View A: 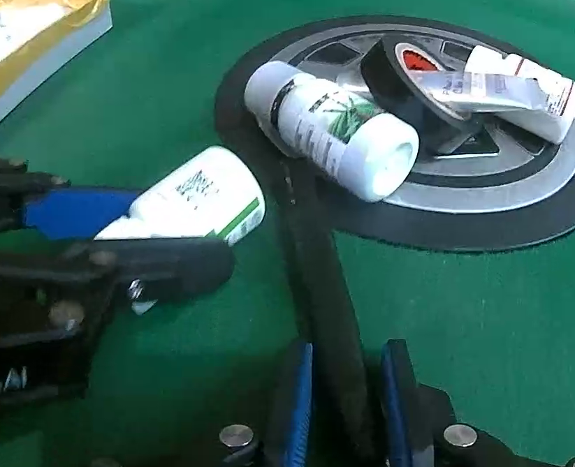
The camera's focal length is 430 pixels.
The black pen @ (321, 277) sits 14.8 centimeters from the camera.
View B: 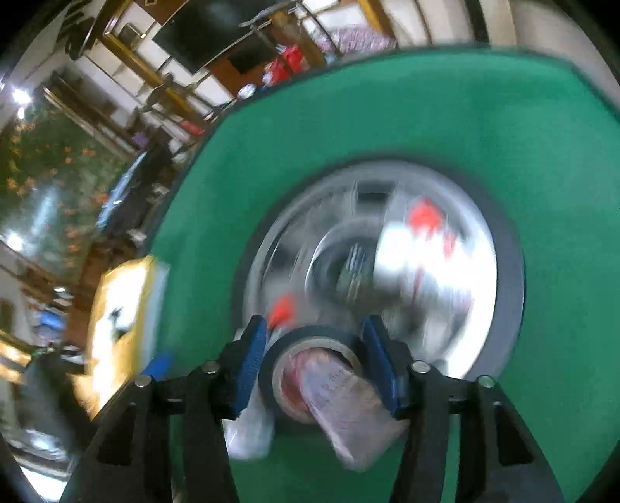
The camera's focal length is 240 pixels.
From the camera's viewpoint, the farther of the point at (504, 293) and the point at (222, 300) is the point at (222, 300).
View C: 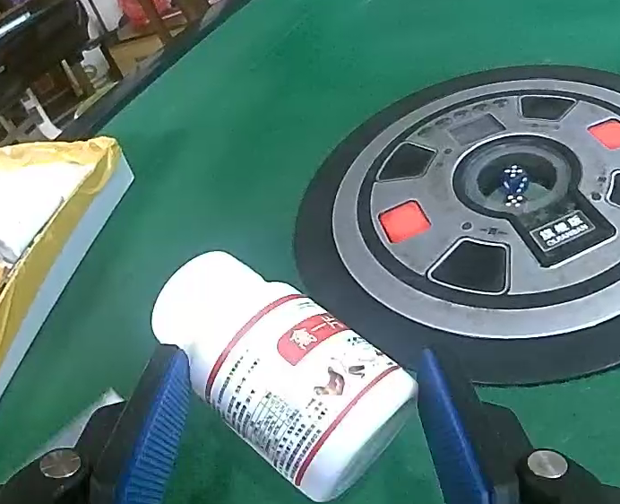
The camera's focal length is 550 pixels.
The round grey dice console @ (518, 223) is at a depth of 23.9 centimeters.
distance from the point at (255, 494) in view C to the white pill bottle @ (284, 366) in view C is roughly 10.7 centimeters
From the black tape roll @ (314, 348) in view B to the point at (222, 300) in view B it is 13.6 centimeters.
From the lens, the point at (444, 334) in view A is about 13.9 centimeters away.
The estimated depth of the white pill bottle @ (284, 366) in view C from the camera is 10.7 centimeters.
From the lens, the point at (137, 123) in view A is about 22.9 centimeters away.
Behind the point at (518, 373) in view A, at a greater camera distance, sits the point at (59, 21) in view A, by 13.8 centimeters.
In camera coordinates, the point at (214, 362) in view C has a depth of 11.3 centimeters.
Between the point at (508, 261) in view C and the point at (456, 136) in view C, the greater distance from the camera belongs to the point at (456, 136) in view C.
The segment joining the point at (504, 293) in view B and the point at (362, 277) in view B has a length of 9.7 centimeters.
